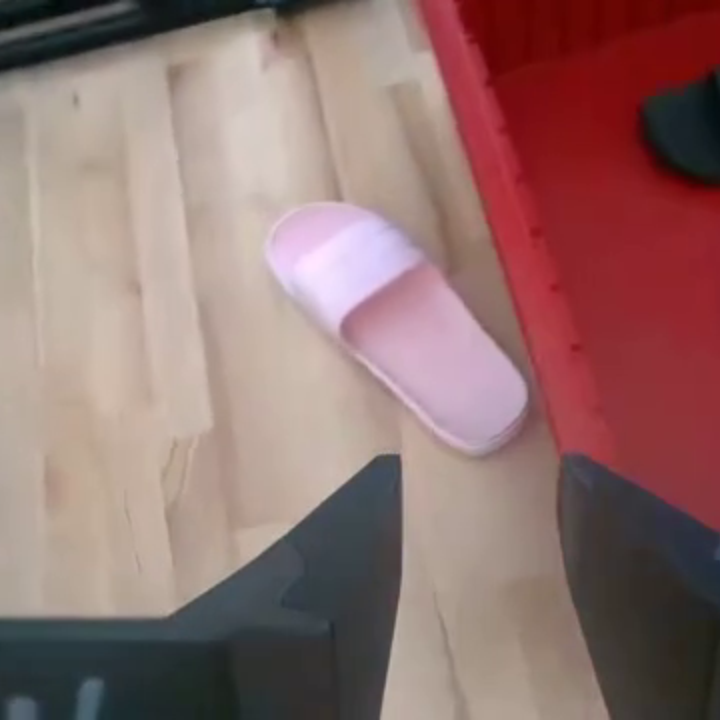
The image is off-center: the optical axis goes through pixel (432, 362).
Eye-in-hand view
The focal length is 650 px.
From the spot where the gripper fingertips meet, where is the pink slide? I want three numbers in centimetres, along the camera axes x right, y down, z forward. (-5.9, -8.1, 36.1)
